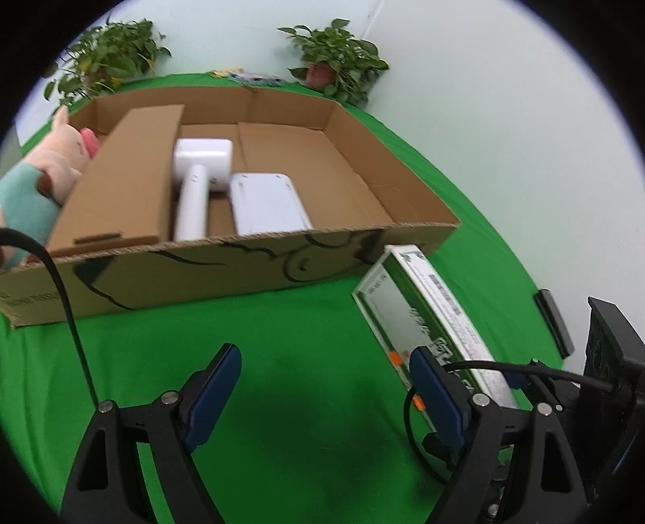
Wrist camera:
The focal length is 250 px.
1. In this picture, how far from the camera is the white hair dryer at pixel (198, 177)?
0.188 m
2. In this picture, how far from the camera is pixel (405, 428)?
0.159 m
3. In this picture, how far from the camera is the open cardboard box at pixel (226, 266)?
0.141 m
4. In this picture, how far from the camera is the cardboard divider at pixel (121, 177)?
0.121 m
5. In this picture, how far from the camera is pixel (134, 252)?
0.098 m
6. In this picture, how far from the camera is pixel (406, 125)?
0.692 m
